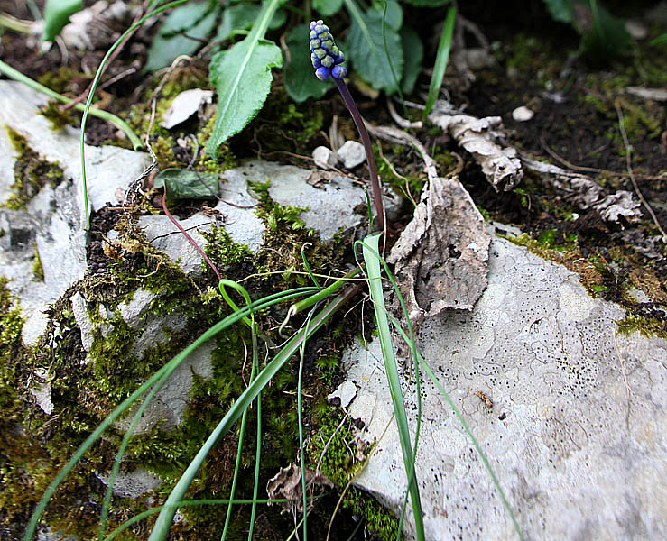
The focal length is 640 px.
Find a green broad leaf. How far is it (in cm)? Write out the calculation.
Position in the image: (241, 86)
Edge pixels: (212, 155), (259, 39)
Span in the image = sqrt((259 - 212)^2 + (155 - 39)^2) = 125 px
Physical span ≈ 5.2 cm
Depth = focal length * physical span / span in the image = 640 * 5.2 / 125 = 26.6 cm
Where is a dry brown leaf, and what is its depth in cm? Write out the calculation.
Position in the image: (439, 243)
Edge pixels: (417, 139), (448, 307)
Span in the image = sqrt((448 - 417)^2 + (307 - 139)^2) = 171 px
Physical span ≈ 6.7 cm
Depth = focal length * physical span / span in the image = 640 * 6.7 / 171 = 25.1 cm
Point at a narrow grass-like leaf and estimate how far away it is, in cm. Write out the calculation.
Position in the image: (144, 388)
Edge pixels: (25, 528), (312, 288)
Span in the image = sqrt((312 - 25)^2 + (528 - 288)^2) = 374 px
Physical span ≈ 10.8 cm
Depth = focal length * physical span / span in the image = 640 * 10.8 / 374 = 18.5 cm
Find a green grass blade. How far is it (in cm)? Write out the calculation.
Position in the image: (236, 414)
Edge pixels: (148, 540), (352, 288)
Span in the image = sqrt((352 - 148)^2 + (540 - 288)^2) = 324 px
Physical span ≈ 10.5 cm
Depth = focal length * physical span / span in the image = 640 * 10.5 / 324 = 20.7 cm
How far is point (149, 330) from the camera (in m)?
0.239
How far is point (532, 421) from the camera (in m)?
0.219
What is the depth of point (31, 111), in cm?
29.5
